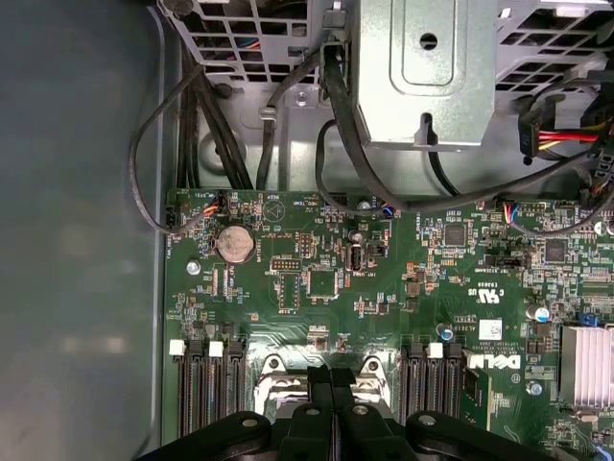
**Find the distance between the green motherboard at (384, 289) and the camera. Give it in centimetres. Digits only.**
21.4

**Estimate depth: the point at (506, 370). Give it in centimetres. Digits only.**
21.5

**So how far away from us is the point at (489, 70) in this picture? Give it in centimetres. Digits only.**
13.1

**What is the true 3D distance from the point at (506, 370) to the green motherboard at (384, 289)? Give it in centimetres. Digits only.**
8.4

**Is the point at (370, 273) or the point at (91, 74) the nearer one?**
point at (91, 74)

